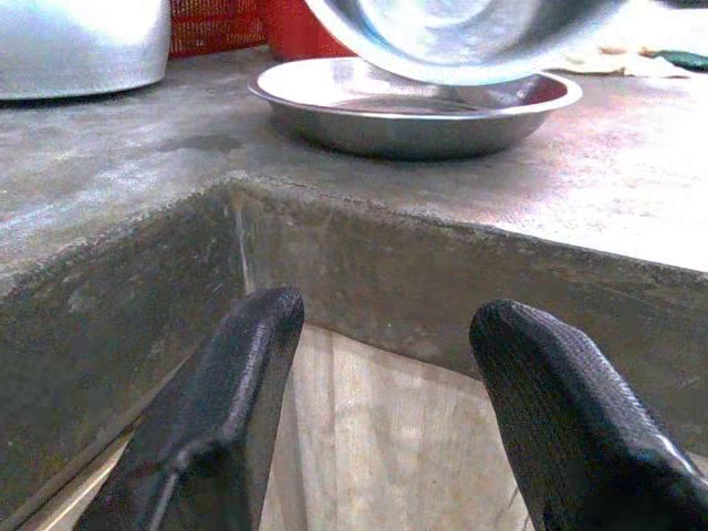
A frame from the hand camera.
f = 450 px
Query: Which one is less deep in the scene, the spot at pixel (531,264) or the spot at pixel (138,138)? Answer in a sentence.
Result: The spot at pixel (531,264) is nearer.
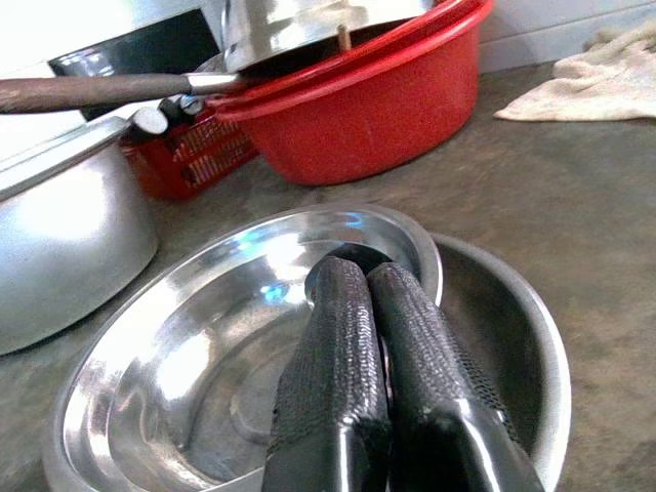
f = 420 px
Query: Which one is less deep in the scene, the spot at pixel (43,355) or the spot at pixel (633,242)? Answer in a sentence.
Result: The spot at pixel (633,242) is nearer.
